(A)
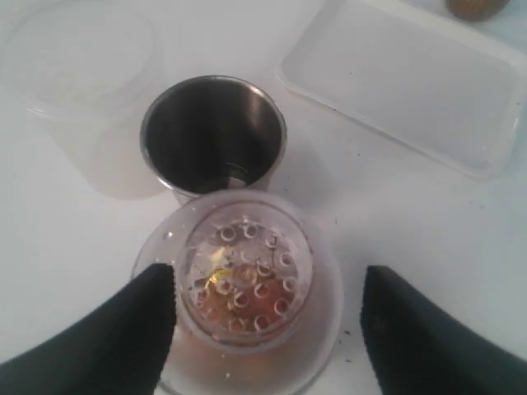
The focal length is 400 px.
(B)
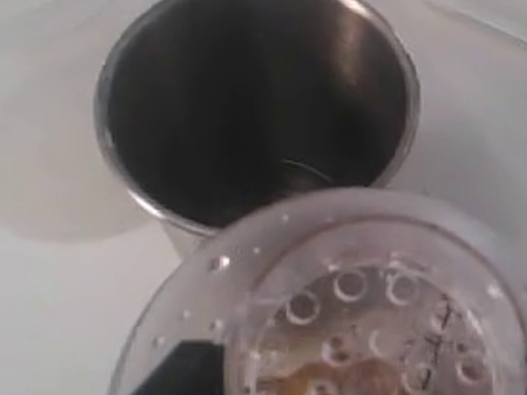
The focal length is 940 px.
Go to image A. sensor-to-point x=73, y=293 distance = 12.3 inches.
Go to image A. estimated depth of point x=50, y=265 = 12.8 inches.
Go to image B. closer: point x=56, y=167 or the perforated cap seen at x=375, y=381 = The perforated cap seen at x=375, y=381.
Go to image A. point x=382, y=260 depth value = 13.1 inches.
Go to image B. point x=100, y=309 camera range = 14.2 inches.
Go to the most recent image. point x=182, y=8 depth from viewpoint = 11.1 inches.
